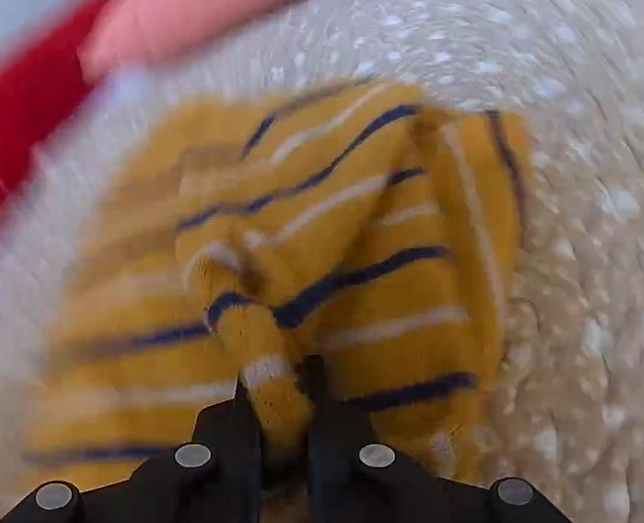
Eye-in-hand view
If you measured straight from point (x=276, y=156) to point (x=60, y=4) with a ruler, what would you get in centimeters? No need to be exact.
245 centimetres
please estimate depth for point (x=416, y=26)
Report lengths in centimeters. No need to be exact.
32 centimetres
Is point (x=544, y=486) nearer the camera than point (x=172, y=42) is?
yes
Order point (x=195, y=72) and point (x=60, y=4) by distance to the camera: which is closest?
point (x=195, y=72)
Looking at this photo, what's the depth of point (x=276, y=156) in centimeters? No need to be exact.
19 centimetres
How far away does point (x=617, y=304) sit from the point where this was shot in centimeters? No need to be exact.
14 centimetres
